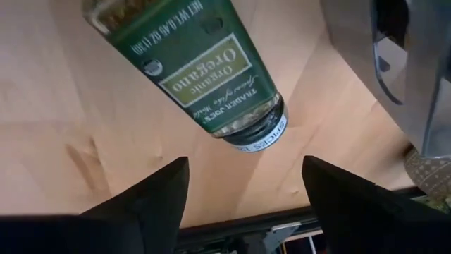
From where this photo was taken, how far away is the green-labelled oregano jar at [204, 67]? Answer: 0.090 meters
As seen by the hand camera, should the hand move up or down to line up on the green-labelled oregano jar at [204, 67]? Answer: up
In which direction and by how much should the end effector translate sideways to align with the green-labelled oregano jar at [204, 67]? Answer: 0.018 meters left
